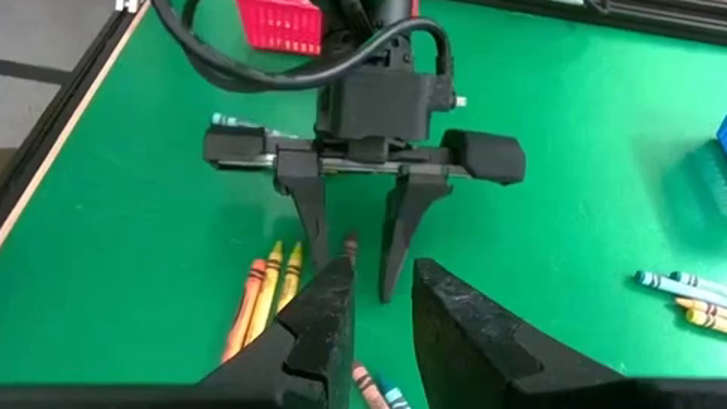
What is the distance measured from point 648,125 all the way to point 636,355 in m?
0.235

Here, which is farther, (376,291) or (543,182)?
(543,182)

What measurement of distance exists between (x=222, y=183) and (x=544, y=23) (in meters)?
0.396

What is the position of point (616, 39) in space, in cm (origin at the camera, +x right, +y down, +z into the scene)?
(27.3, -17.8, 53.1)

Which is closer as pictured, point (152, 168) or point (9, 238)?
point (9, 238)

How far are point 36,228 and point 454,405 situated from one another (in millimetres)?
303

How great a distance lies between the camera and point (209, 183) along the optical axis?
0.332 meters

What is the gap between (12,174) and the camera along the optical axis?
311 mm

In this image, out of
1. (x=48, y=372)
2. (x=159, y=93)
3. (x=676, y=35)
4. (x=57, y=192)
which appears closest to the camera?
(x=48, y=372)

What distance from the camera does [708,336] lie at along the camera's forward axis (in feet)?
1.051

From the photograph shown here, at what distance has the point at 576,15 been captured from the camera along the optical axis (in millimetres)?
538

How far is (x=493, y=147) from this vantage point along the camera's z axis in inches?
11.03

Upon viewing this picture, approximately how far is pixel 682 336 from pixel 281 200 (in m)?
0.276

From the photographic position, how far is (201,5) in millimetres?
461

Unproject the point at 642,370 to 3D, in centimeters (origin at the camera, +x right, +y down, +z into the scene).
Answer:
(16.8, 10.0, 29.9)

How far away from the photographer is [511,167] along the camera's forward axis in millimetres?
280

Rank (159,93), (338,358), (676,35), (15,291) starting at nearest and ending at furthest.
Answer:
1. (338,358)
2. (15,291)
3. (159,93)
4. (676,35)

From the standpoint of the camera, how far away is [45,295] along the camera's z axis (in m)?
0.268

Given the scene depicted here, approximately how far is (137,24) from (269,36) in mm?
124

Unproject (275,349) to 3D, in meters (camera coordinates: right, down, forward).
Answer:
(-0.012, 0.019, 0.065)

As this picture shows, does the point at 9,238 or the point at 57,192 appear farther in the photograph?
the point at 57,192

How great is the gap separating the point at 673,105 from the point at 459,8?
0.232 meters

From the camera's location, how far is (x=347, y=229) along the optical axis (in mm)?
328
